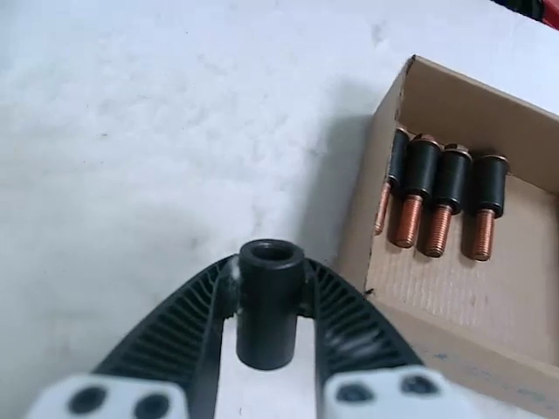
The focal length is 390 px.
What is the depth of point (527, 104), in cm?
21.8
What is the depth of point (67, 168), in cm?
19.6
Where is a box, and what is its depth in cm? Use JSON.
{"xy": [454, 336], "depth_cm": 16.0}
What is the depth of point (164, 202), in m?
0.20
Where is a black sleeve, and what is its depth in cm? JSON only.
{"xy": [272, 306], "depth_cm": 12.2}
